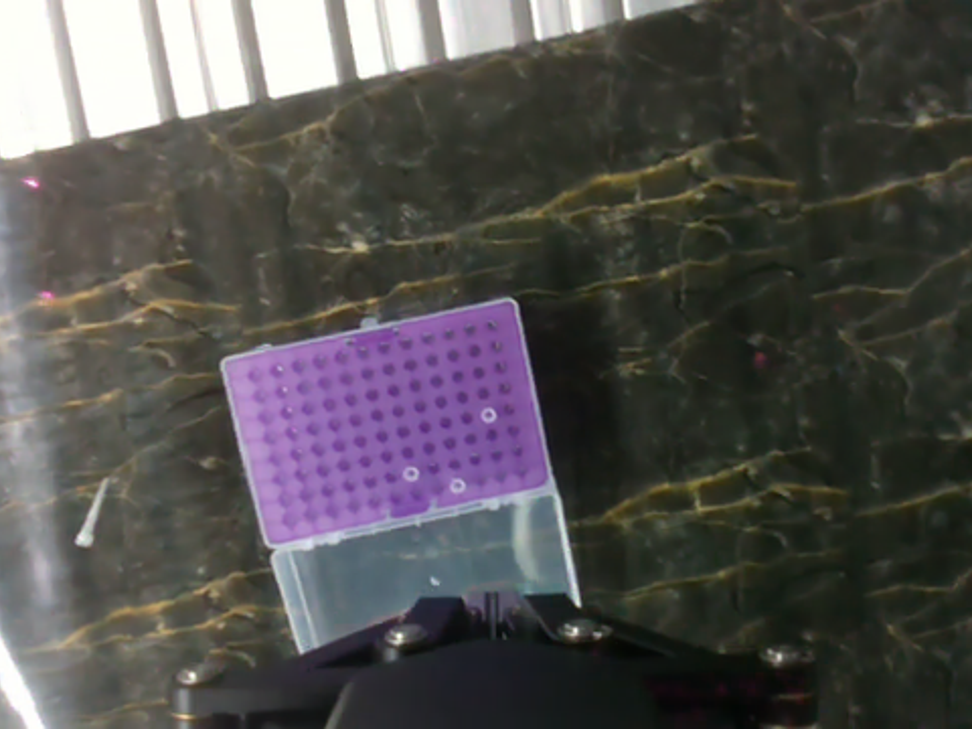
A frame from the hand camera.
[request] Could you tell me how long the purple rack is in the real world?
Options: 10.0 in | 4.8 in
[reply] 4.8 in
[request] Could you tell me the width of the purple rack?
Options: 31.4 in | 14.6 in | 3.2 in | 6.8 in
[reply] 3.2 in
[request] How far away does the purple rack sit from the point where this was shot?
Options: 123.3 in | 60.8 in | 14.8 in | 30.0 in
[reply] 14.8 in
